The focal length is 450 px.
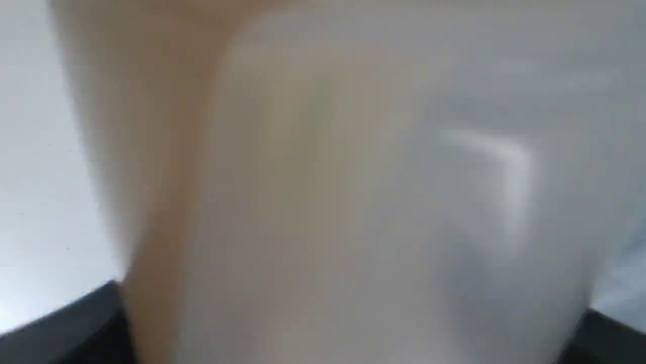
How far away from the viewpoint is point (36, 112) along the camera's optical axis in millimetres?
232

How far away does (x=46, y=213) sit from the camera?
0.28 m

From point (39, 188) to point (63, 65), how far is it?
0.08 metres

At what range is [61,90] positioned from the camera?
0.781 feet

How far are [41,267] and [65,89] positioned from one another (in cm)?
13.2

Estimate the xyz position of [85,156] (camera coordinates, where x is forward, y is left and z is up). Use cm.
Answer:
(27.5, 14.5, 0.8)

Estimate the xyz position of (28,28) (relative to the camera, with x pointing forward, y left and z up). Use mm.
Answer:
(205, 134, 65)

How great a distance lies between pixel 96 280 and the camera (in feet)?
1.19

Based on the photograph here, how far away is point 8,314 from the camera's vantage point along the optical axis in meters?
0.29

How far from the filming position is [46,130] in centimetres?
24.3

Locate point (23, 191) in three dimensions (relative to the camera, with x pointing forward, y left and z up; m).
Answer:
(0.254, 0.168, -0.012)

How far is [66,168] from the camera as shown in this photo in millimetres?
270

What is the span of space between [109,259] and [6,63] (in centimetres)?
19.8

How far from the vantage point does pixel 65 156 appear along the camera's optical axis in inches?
10.42

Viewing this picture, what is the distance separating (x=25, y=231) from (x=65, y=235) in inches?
1.28

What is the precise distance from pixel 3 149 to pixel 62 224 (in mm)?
81

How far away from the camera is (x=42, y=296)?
0.32 metres

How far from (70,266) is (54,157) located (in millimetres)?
105
